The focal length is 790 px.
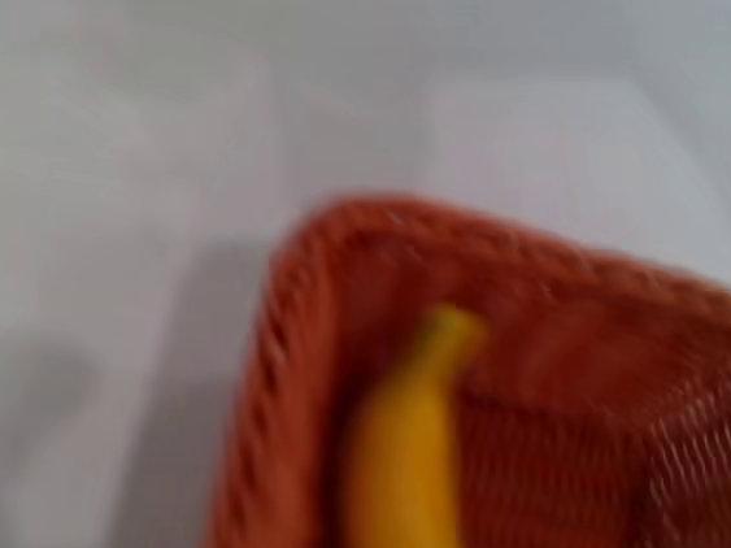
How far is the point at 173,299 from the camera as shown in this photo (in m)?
0.297

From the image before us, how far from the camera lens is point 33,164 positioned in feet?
0.981

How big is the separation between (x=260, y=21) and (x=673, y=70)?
193 millimetres

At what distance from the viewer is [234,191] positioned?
1.027 ft

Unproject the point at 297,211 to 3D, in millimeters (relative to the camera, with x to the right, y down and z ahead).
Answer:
(-27, -25, 316)

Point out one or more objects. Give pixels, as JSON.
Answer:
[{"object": "banana", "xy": [405, 478]}]

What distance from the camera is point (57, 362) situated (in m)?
0.283

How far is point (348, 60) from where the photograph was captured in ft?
1.110

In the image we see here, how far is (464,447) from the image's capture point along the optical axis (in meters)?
0.286

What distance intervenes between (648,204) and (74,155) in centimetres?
24.1

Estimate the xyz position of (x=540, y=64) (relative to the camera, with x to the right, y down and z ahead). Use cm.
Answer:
(7.9, -9.5, 35.9)

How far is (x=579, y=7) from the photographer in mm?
371

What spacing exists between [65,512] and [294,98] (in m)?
0.180

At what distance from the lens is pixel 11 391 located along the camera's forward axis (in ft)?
0.911

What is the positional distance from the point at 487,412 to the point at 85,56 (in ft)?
0.684
